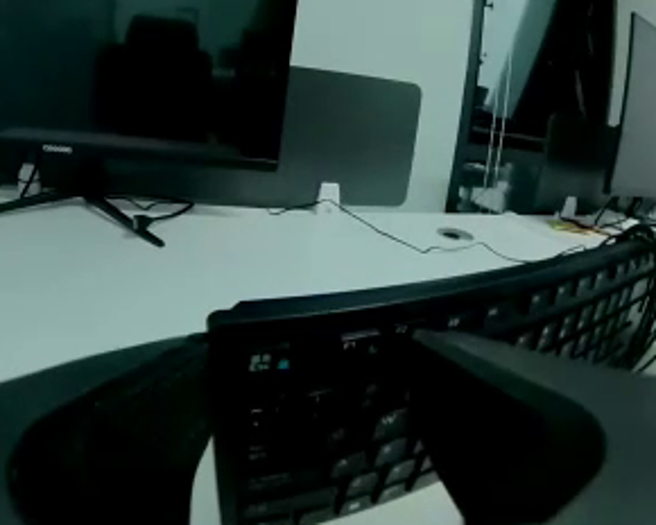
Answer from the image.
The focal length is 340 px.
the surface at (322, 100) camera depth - 52.5 centimetres.
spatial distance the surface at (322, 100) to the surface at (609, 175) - 58.8 centimetres.
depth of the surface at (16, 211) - 40.6 centimetres.
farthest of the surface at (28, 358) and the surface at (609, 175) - The surface at (609, 175).
